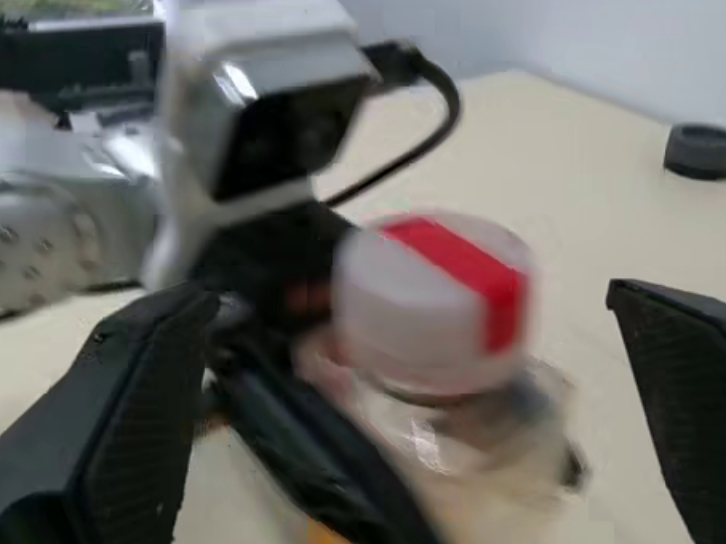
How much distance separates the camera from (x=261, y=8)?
15.3 centimetres

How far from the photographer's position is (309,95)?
0.497 feet

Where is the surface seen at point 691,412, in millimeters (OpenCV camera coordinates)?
(42, 18, 82)

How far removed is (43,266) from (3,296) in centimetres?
1.9

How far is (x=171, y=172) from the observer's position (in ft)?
0.599

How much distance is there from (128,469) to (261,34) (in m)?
0.111

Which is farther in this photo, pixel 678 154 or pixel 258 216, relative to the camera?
pixel 678 154

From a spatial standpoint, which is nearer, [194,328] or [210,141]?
[194,328]

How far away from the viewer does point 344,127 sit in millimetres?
173

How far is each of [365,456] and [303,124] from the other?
0.273 ft

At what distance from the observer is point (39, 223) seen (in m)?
0.216

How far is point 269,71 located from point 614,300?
91 mm

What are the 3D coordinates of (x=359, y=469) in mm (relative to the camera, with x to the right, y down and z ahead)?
(-1, 38, 124)

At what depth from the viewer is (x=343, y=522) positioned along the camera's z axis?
0.127 meters

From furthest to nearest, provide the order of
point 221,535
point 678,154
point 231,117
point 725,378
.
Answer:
1. point 678,154
2. point 221,535
3. point 231,117
4. point 725,378

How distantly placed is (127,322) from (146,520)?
0.024m

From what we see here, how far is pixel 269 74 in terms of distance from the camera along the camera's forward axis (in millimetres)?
145

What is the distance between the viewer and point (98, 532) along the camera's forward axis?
0.202 ft

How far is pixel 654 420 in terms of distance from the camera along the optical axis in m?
0.094

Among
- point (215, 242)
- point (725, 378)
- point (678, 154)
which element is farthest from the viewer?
point (678, 154)

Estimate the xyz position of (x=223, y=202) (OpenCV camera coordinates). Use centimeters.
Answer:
(-4.0, -2.0, 18.0)

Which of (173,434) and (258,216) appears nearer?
(173,434)

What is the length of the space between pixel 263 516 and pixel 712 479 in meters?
0.238
